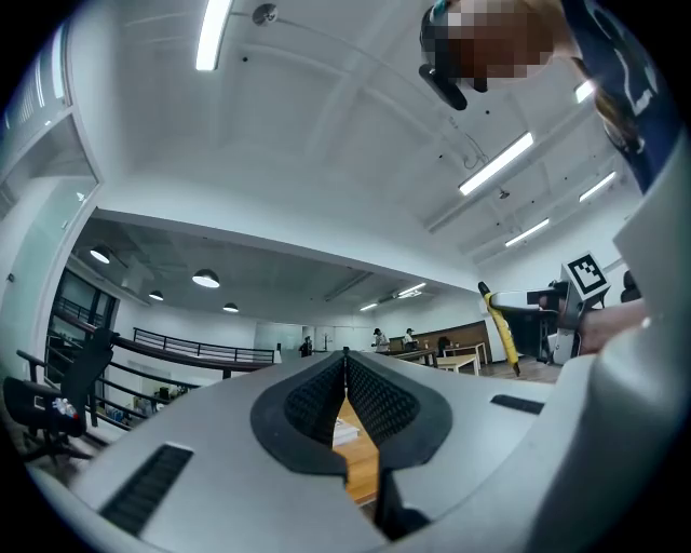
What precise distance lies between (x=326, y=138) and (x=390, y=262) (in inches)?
80.50

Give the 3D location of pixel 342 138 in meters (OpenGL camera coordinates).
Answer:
(-0.034, 1.983, -1.969)

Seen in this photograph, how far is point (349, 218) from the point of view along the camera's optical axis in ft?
7.31

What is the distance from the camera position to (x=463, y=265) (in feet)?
12.27

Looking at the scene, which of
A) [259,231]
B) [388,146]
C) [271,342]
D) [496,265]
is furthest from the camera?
[271,342]

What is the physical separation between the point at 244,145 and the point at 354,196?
1895 mm

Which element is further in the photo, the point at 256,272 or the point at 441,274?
the point at 256,272

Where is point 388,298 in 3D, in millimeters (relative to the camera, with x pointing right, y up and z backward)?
(1649, -921, -6100)

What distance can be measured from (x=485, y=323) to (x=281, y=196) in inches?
238.69

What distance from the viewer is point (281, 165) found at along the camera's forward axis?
2.02 metres

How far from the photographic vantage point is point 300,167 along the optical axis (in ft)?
7.16

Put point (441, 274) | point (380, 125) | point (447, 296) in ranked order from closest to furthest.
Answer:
point (380, 125), point (441, 274), point (447, 296)

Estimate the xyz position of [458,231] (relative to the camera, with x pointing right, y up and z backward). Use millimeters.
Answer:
(2803, 1068, -3500)

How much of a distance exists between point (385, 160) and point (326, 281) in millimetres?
4539

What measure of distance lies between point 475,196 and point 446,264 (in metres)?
1.52

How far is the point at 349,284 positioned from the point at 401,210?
3650mm

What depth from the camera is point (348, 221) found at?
86.08 inches

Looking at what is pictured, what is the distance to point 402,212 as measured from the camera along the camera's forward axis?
3.06 metres

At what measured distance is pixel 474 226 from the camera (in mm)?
3316

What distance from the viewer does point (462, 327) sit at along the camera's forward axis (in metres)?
4.57

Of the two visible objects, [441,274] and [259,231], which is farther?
[441,274]

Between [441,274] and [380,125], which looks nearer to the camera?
[380,125]

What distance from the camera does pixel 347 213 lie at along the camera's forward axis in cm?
225.3
